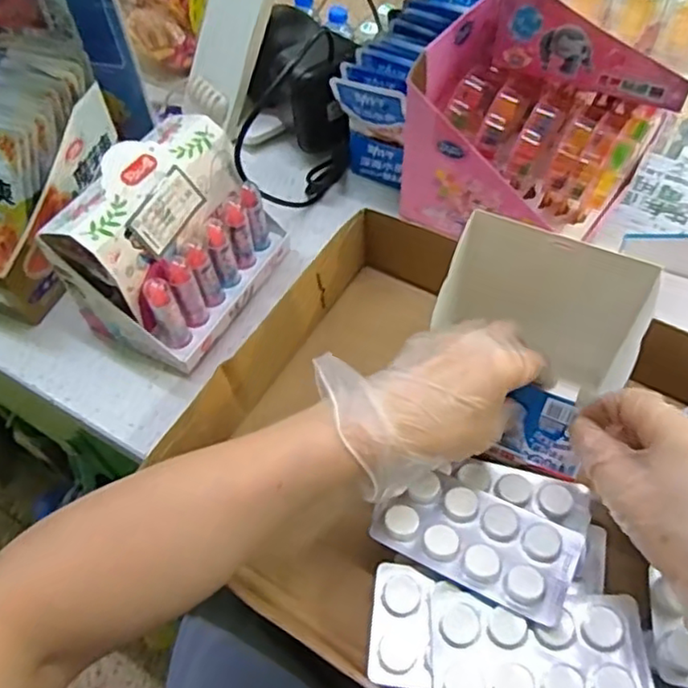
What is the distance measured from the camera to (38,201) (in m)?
0.493

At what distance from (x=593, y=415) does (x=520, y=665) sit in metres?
0.141

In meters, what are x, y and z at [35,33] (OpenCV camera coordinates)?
(-0.253, -0.255, 0.528)

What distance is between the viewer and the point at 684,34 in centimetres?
42.6

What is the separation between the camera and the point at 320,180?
62.3cm

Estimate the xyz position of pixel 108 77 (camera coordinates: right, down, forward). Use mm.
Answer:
(-200, -227, 547)

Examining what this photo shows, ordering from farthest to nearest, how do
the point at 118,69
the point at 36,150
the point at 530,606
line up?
the point at 118,69 > the point at 36,150 > the point at 530,606

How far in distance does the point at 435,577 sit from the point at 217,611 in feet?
1.197

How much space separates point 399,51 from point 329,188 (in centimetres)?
13.7

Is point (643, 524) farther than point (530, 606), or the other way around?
point (530, 606)

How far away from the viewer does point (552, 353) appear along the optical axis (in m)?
0.432

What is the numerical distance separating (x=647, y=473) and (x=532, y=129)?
10.76 inches

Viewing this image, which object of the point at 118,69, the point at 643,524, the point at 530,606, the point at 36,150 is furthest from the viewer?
the point at 118,69

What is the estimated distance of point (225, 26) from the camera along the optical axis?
0.625 m

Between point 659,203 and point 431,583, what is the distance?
0.424 meters

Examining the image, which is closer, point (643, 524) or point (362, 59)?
point (643, 524)

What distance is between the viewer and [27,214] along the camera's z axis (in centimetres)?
49.4

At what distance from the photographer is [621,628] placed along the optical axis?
344 millimetres

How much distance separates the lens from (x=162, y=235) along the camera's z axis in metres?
0.464

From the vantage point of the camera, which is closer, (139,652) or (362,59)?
(362,59)

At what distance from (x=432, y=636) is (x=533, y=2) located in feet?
1.361

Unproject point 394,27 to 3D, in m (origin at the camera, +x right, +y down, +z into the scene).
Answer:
(0.044, -0.276, 0.561)

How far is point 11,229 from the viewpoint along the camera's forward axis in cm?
50.3
